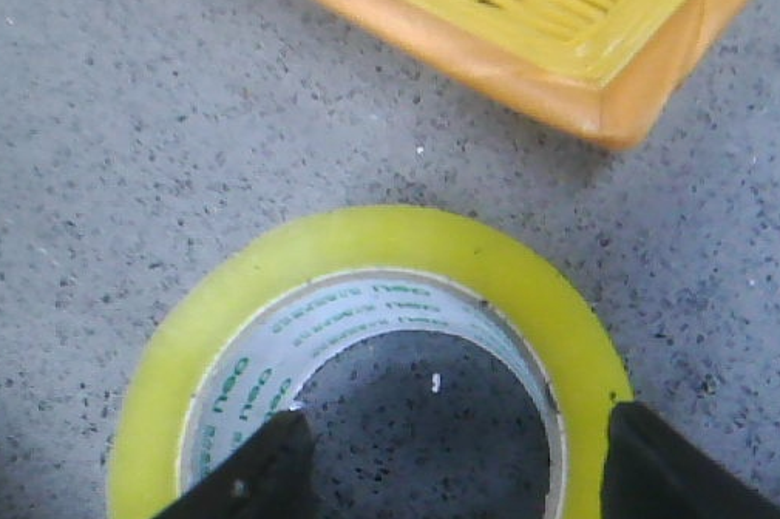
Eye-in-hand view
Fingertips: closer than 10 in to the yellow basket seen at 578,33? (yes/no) Yes
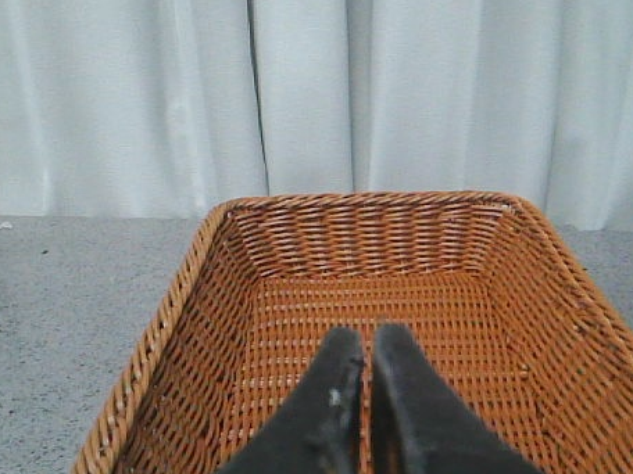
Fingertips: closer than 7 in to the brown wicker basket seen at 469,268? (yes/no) No
